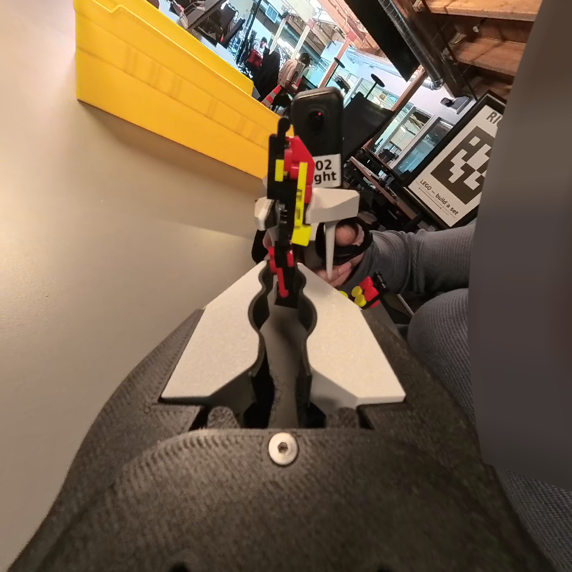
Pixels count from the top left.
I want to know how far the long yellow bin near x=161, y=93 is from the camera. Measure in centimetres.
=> Roughly 28.9 centimetres.
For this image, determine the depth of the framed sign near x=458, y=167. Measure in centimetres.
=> About 72.0 centimetres.
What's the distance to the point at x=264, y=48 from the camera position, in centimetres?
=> Approximately 427.3 centimetres.
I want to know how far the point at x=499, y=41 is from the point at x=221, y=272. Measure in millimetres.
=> approx 6843 millimetres
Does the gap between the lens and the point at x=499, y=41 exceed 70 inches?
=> Yes.
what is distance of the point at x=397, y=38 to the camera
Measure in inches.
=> Around 184.9 inches.
